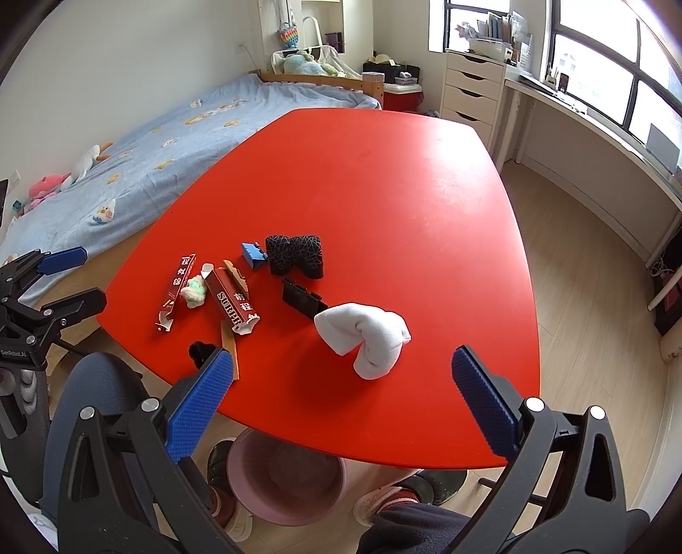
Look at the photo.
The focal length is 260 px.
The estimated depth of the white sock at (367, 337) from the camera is 6.8 in.
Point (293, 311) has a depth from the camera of 9.1 in.
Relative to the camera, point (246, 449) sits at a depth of 15.4 in.
